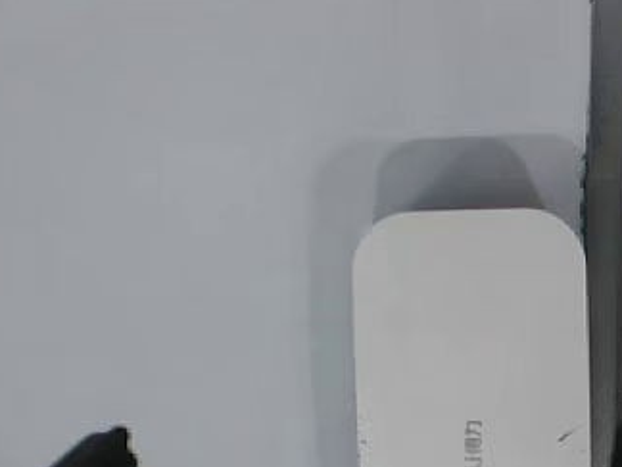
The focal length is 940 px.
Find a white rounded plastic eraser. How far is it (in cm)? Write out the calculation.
Position in the image: (473, 350)
Opposite edges: (360, 454), (589, 445)
Apparent size = sqrt((589 - 360)**2 + (454 - 445)**2) = 229 px
True size ~ 6.6 cm
Depth = focal length * true size / apparent size = 940 * 6.6 / 229 = 27.1 cm
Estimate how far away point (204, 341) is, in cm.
28.4
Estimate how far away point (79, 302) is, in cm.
28.6
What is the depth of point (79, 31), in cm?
27.5
